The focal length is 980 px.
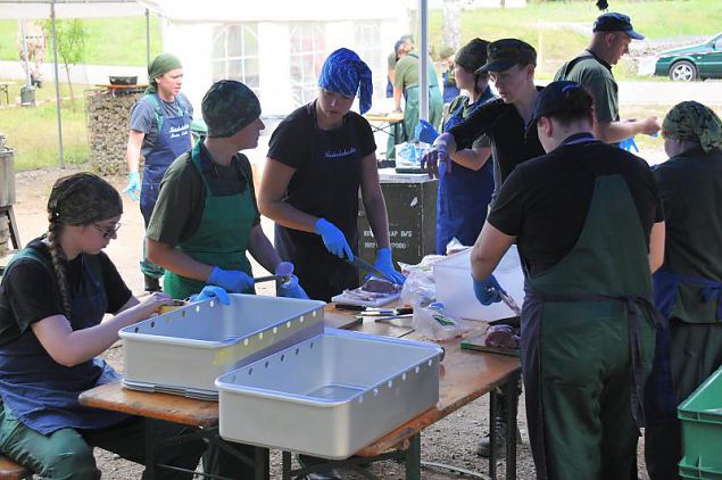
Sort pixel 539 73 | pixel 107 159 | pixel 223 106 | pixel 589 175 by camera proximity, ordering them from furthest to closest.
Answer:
pixel 539 73
pixel 107 159
pixel 223 106
pixel 589 175

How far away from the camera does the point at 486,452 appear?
439 centimetres

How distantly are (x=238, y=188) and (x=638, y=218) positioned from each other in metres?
1.49

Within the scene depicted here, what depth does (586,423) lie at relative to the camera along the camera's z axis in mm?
2760

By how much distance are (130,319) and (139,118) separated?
13.3ft

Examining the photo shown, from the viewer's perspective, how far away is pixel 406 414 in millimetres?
2500

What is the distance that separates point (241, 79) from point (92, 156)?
2.61 meters

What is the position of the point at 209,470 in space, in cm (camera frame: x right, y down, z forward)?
(-50, 76, 324)

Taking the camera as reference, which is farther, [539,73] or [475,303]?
[539,73]

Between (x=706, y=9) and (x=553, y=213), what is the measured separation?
22.3 metres

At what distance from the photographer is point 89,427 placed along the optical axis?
298cm

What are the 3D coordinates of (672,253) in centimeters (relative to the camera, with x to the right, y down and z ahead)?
(106, 4, 333)

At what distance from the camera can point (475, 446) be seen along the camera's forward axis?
4504 mm

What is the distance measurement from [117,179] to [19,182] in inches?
50.0

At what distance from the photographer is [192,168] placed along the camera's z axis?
11.3 feet

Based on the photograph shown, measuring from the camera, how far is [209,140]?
3504 millimetres

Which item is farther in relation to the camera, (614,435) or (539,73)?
(539,73)

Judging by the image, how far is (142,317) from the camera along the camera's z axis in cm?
296

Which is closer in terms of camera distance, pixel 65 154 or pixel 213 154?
pixel 213 154

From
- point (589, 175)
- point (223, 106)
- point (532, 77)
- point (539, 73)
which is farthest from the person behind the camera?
point (539, 73)

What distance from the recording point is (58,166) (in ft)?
45.3

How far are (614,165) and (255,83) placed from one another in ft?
30.4

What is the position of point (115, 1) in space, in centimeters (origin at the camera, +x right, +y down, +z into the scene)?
(-305, -296, 1213)
